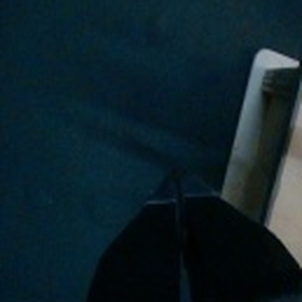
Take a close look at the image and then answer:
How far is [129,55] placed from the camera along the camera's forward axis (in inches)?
8.65

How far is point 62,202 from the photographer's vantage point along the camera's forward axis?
238mm

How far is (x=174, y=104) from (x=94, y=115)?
0.162 ft

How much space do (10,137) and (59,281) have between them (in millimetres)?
77

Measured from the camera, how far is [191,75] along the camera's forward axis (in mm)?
217

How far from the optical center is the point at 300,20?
20.5 cm

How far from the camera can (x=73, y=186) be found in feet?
0.771

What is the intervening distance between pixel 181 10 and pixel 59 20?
7.3 cm

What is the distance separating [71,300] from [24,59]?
0.120 metres

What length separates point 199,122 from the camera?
22.0 centimetres

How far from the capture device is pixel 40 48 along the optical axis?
0.225 metres

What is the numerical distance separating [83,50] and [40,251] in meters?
0.102

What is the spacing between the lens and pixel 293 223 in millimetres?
124

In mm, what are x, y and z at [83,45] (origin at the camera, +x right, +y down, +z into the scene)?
(-41, -48, 222)

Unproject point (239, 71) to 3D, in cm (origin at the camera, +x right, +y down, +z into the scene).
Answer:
(5.3, -3.5, 21.4)

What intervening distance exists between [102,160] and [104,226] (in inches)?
1.25

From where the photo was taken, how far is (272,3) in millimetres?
206

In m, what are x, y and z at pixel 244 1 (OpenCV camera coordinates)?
(0.054, -0.065, 0.208)
